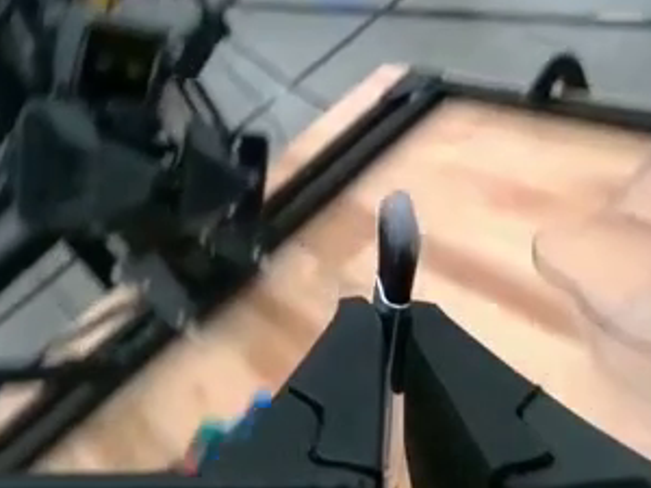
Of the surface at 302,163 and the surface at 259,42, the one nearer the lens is the surface at 302,163.
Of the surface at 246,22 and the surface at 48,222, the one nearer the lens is the surface at 48,222.
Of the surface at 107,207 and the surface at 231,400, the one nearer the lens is the surface at 107,207.
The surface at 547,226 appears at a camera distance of 63cm.
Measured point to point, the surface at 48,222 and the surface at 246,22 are 431cm apart.
